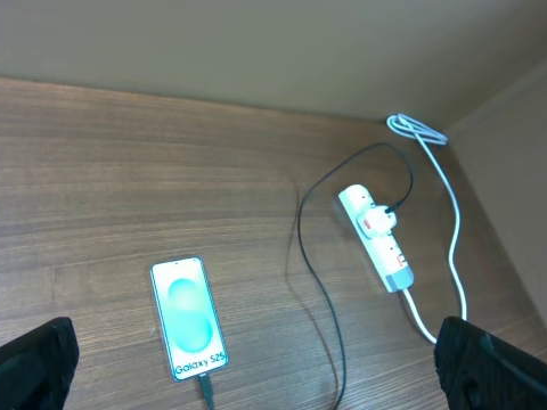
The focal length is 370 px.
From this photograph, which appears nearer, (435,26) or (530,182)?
(435,26)

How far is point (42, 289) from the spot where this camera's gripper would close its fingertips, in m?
0.41

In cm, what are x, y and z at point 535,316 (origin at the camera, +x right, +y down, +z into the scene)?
(58.6, 25.0, 84.2)

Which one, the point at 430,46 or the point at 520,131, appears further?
the point at 520,131

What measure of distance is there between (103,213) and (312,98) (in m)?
0.47

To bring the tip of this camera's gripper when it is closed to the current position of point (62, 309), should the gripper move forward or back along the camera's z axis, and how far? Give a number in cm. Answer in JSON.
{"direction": "forward", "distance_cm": 31.3}

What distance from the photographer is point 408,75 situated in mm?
768

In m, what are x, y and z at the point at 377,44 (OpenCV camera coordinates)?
(0.184, -0.284, 0.660)

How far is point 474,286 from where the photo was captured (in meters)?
0.79

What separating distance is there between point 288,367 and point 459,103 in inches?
30.51

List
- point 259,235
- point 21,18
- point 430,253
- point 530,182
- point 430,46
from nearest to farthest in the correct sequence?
point 21,18 → point 259,235 → point 430,46 → point 430,253 → point 530,182

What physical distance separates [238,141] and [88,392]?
43.7 cm

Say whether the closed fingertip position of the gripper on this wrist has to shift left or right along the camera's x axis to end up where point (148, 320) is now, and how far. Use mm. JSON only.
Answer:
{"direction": "left", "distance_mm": 149}

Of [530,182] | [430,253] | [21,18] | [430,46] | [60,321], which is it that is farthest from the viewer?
[530,182]

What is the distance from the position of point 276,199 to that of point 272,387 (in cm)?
29.2

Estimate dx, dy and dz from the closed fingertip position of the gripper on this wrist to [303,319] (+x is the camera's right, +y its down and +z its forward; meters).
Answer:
(0.049, 0.137, 0.457)

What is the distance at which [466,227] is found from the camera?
0.88m

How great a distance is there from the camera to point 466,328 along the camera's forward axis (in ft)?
0.28

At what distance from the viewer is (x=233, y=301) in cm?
51.2

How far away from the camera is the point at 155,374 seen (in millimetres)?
423

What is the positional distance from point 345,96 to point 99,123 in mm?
486

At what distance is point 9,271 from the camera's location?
0.40 metres

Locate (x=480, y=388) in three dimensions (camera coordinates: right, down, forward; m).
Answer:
(0.045, 0.040, 0.082)

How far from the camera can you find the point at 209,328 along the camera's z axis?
47.0cm

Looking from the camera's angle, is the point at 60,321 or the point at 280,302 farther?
the point at 280,302

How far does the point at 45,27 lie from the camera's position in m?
0.46

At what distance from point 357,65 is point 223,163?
12.41 inches
